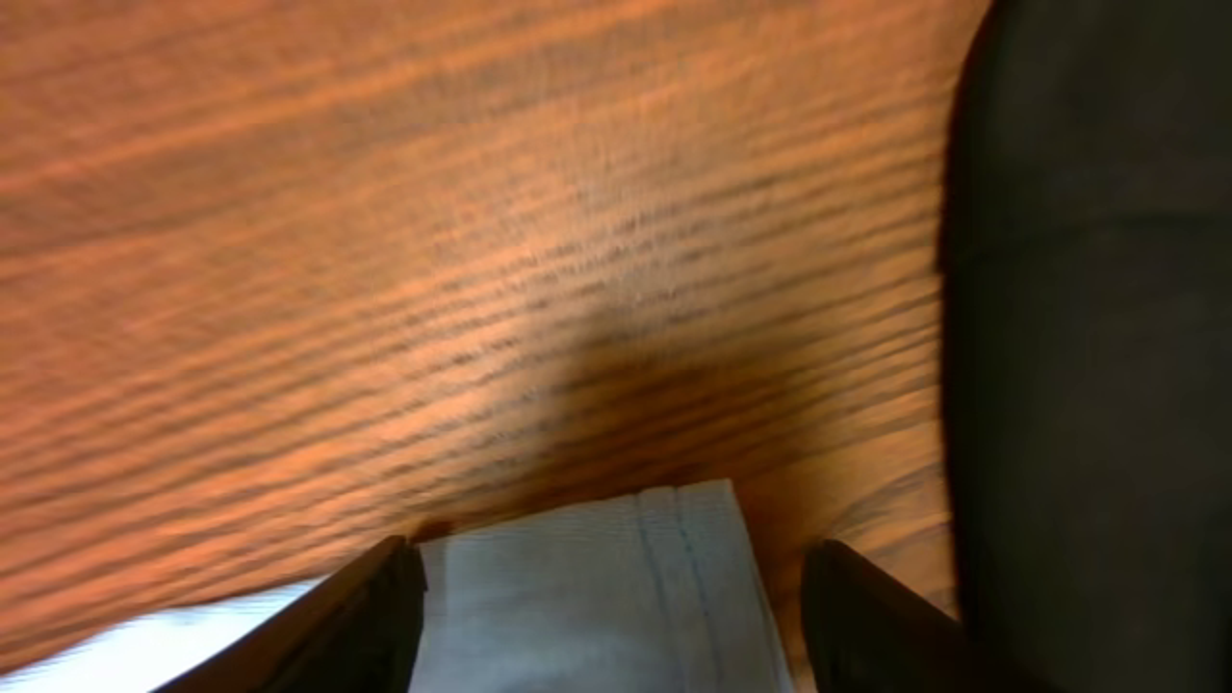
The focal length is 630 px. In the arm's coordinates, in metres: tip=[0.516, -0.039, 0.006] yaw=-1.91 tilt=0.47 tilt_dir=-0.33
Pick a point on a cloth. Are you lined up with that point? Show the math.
Cloth: pixel (597, 595)
Going straight down, the gripper lands at: (609, 551)
Offset right in the picture ≈ -0.001 m
Offset up in the picture ≈ -0.008 m
Picture right, in the arm's axes = (cos(yaw), sin(yaw)) = (cos(-1.91), sin(-1.91)) = (-0.333, -0.943)
Picture up, in the arm's axes = (-sin(yaw), cos(yaw)) = (0.943, -0.333)
Move = offset right × picture right + offset up × picture up = -0.001 × (-0.333, -0.943) + (-0.008) × (0.943, -0.333) = (-0.007, 0.004) m
Target = tip + move = (0.516, -0.039) + (-0.007, 0.004) = (0.509, -0.035) m
Length of the move = √((-0.007)² + 0.004²) = 0.008 m
Lined up (within 0.02 m)? 0.008 < 0.02, so yes
